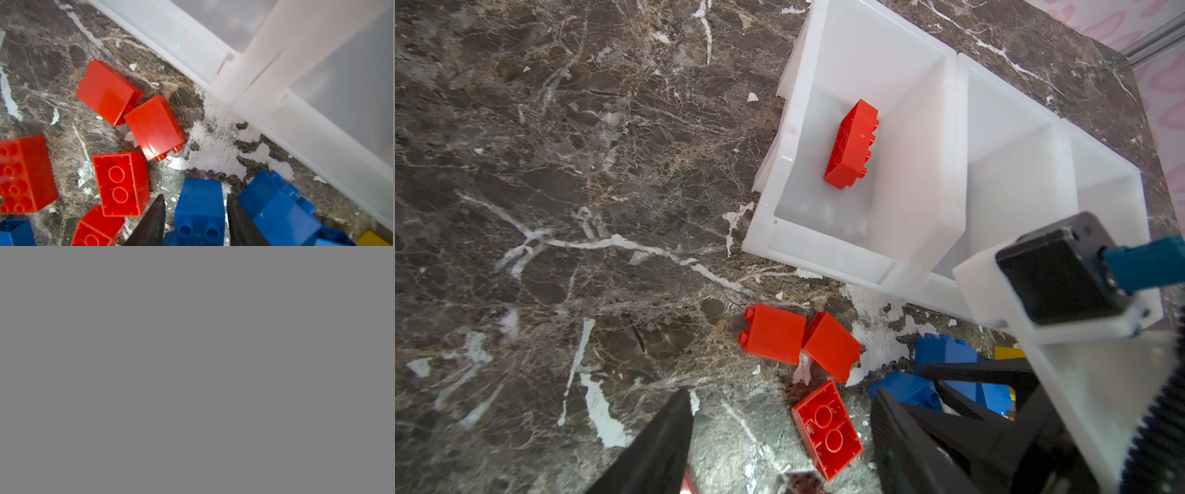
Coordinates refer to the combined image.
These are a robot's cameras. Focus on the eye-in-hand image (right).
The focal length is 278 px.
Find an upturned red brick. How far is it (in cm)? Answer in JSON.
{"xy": [826, 427], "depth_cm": 18.7}
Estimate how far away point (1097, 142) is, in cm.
26.0
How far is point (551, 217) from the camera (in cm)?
17.7
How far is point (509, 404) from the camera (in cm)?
15.3
